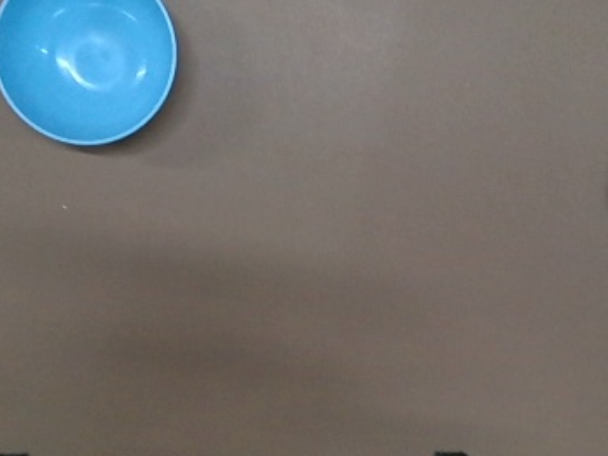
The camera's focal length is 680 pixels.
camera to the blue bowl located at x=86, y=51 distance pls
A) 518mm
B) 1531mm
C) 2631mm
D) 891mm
A
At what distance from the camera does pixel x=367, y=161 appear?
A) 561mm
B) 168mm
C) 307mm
A
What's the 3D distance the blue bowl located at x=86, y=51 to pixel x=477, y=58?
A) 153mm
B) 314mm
B
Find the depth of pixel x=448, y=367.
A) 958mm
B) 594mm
B
